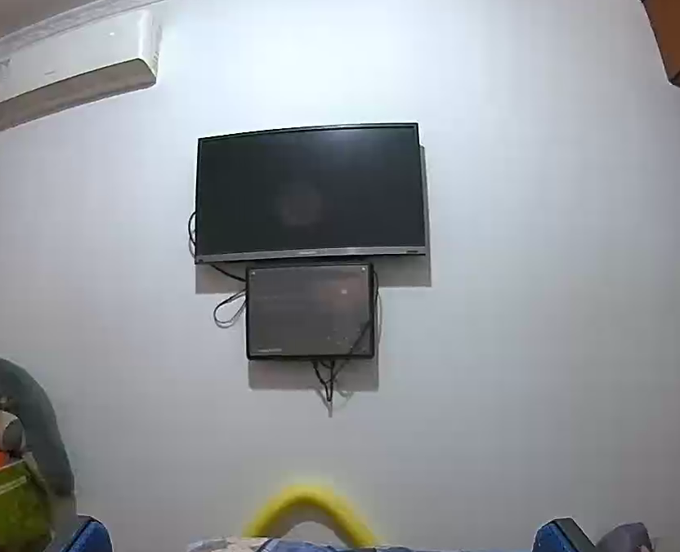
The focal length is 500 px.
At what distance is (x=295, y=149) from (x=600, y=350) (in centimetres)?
119.0

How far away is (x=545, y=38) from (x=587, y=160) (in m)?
0.521

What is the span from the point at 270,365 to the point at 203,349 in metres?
0.232

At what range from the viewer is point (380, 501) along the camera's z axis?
1497 millimetres

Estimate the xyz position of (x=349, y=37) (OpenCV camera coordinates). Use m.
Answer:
(0.041, -0.896, 1.738)

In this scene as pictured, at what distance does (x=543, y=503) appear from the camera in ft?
4.754

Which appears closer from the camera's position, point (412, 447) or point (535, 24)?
point (412, 447)

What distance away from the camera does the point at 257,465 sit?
154.5cm

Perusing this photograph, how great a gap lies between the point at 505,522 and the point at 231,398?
1000 millimetres

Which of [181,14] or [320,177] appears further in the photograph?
[181,14]

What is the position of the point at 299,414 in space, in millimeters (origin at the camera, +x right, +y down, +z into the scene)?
(-129, 438, 1560)

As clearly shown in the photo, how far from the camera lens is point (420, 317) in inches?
61.88

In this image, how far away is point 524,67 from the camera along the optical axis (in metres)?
1.674

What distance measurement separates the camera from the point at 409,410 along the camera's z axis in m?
1.533

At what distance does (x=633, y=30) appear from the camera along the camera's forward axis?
65.92 inches

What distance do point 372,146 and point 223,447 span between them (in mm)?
1092

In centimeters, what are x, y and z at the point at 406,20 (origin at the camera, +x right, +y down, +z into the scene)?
(25.2, -98.1, 173.4)

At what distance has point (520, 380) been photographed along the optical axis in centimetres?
151.7

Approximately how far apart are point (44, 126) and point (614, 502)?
103.66 inches

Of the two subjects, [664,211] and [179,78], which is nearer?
[664,211]

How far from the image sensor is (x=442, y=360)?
1.546 m
